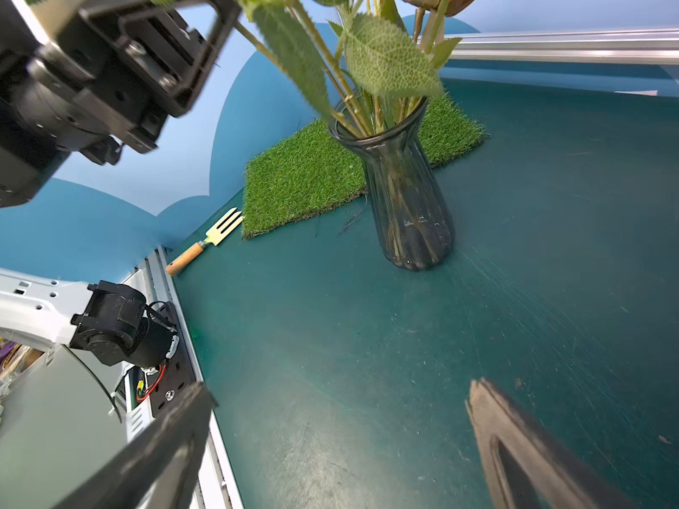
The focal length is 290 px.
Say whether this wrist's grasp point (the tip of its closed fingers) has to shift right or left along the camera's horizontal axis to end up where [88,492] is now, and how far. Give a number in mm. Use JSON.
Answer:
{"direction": "left", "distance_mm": 49}

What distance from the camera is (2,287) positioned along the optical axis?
13.26 inches

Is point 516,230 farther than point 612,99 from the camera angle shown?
No

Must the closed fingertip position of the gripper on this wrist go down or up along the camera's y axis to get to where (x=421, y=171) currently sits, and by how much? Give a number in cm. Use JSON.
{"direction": "up", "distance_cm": 13.3}

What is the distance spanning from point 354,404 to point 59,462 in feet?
1.655

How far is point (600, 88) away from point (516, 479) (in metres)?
0.616

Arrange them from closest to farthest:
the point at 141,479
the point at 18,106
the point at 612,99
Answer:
the point at 141,479 < the point at 18,106 < the point at 612,99

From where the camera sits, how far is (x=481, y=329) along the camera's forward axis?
331mm

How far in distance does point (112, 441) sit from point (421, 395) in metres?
0.473

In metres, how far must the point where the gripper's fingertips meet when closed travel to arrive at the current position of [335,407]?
0.276

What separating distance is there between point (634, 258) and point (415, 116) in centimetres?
28.2

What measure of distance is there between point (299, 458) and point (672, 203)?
500mm

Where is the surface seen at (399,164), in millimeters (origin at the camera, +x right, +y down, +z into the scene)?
(62, -88, 294)

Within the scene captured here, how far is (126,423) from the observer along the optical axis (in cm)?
44.9

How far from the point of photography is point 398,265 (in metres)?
0.408

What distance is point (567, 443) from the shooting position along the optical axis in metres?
0.254

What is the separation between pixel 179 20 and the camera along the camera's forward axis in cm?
16.1

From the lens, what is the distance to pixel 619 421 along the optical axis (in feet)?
0.818

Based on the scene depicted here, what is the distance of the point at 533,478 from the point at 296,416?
33.2 cm

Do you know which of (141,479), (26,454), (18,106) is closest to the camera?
(141,479)

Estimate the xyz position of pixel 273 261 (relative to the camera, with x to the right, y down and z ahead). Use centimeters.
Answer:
(-12.4, 1.1, 53.6)

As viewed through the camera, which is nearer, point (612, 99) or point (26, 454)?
point (612, 99)

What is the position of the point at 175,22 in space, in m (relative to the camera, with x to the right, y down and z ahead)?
(-0.096, -0.127, 0.161)

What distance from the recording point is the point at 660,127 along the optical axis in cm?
38.6

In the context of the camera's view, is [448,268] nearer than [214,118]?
Yes

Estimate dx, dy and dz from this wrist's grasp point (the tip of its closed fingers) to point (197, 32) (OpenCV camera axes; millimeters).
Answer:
(-86, -175, 72)

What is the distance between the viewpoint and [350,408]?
0.337m
